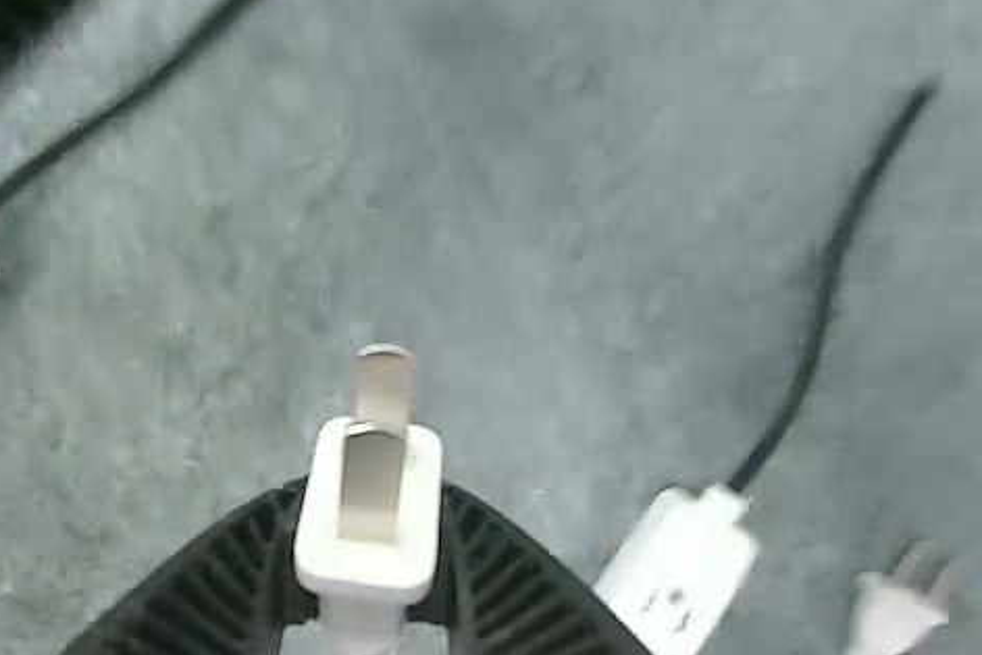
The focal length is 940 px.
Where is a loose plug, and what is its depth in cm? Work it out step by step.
Position in the image: (891, 618)
Edges: (841, 654), (949, 559)
Span in the image = √((949 − 841)² + (654 − 559)²) = 144 px
Actual span ≈ 4.5 cm
Distance from the camera = focal length × actual span ÷ span in the image = 940 × 4.5 ÷ 144 = 29.4 cm
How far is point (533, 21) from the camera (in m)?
0.26
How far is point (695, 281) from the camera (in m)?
0.28
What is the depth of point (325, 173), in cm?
25.9
